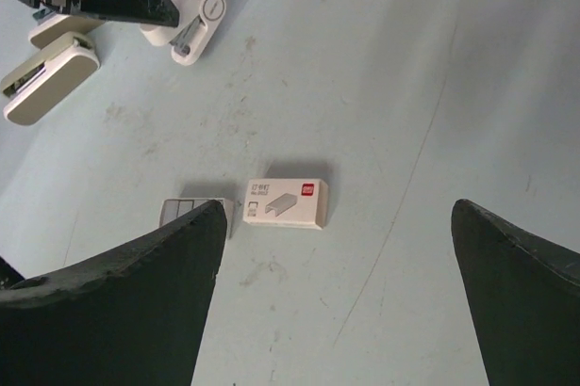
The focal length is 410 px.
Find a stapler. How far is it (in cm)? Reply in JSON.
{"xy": [53, 72], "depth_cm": 37.7}
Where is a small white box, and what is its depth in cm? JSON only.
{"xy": [286, 202], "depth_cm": 26.8}
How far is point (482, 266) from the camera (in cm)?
11.6
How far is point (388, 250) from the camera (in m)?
0.25
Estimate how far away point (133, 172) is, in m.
0.34
